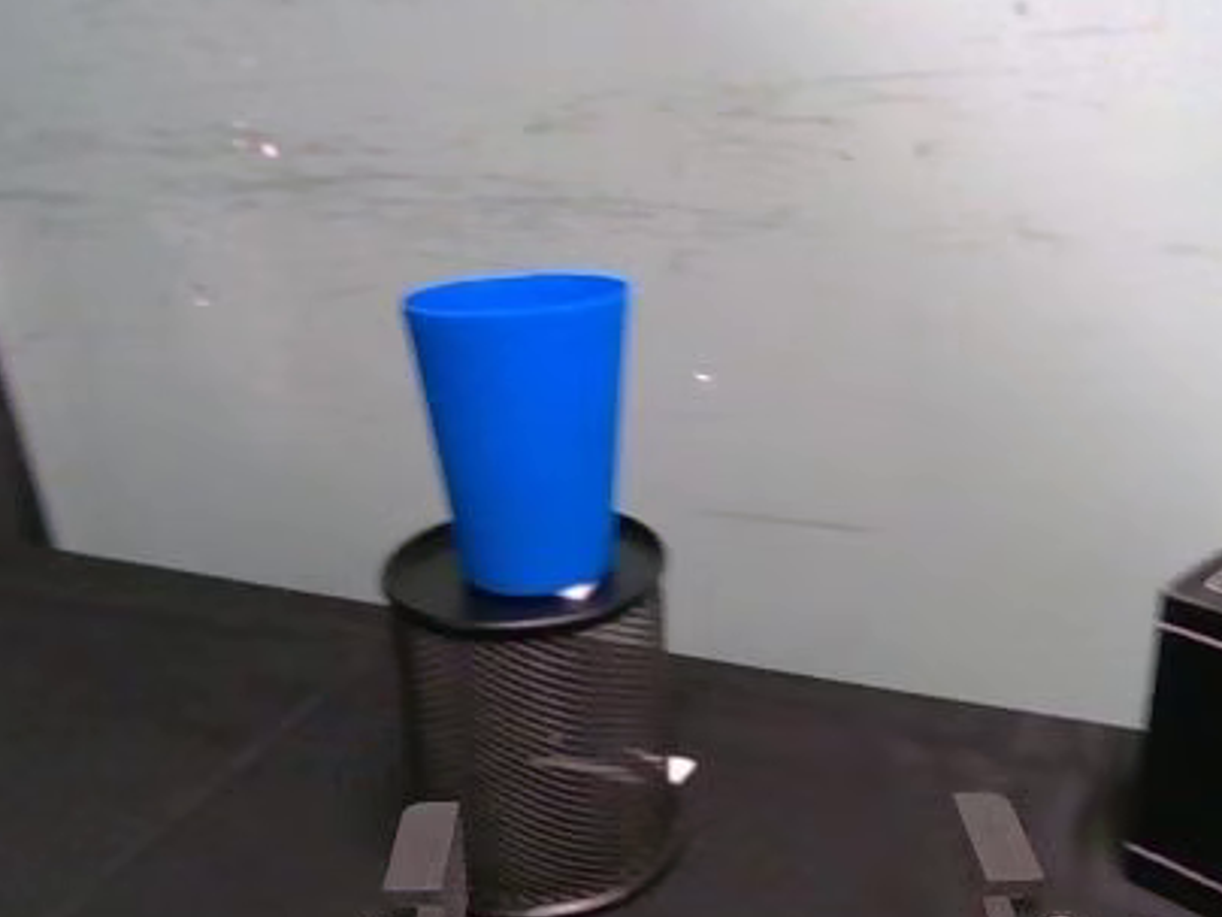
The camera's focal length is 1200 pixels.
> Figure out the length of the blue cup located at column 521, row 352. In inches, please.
~4 inches
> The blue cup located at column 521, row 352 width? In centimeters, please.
~5 centimeters
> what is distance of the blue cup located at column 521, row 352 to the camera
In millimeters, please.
~307 millimeters
